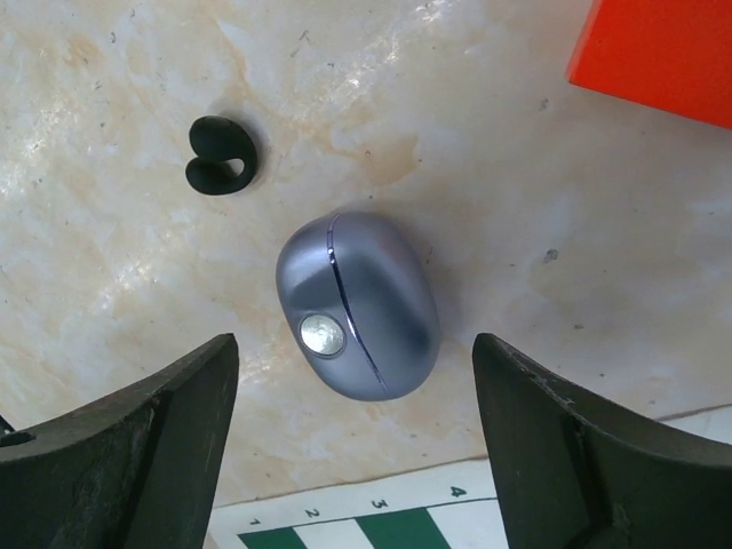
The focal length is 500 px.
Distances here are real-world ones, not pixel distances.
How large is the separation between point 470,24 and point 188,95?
0.09m

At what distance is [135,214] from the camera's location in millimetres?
191

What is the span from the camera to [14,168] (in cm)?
20.0

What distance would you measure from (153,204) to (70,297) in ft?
0.24

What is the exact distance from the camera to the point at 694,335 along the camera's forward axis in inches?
5.76

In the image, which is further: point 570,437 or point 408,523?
point 408,523

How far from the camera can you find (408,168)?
152 millimetres

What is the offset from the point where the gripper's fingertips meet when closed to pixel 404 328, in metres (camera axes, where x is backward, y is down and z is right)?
(0.005, -0.006, 0.014)

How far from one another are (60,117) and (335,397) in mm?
149

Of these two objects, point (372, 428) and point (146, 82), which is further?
point (372, 428)

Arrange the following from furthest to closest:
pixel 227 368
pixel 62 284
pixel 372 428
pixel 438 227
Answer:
pixel 62 284, pixel 372 428, pixel 438 227, pixel 227 368

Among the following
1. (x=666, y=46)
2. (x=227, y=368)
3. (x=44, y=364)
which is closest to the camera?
(x=666, y=46)

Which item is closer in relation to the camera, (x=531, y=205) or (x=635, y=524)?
(x=635, y=524)

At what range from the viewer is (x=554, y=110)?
0.13 m

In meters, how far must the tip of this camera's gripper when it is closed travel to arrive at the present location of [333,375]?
0.01

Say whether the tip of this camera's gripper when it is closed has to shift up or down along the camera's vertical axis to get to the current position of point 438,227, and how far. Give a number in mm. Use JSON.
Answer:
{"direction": "up", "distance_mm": 36}

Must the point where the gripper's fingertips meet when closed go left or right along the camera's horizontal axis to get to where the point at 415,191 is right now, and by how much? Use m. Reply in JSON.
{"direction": "right", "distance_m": 0.019}

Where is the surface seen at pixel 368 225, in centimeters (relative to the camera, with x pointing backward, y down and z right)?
(-14.4, -1.4, 0.1)

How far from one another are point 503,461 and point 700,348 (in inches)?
3.08

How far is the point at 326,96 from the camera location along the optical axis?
15.0 centimetres

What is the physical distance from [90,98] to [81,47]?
1.7 centimetres

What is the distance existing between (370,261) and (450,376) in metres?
0.06

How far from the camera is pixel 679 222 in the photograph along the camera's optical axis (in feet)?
0.44

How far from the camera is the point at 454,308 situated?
0.17 metres

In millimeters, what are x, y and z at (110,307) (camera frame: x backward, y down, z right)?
(-217, 14, -112)

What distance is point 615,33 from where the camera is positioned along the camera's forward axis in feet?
0.33

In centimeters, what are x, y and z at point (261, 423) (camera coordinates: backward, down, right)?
(-21.8, 6.6, -4.6)
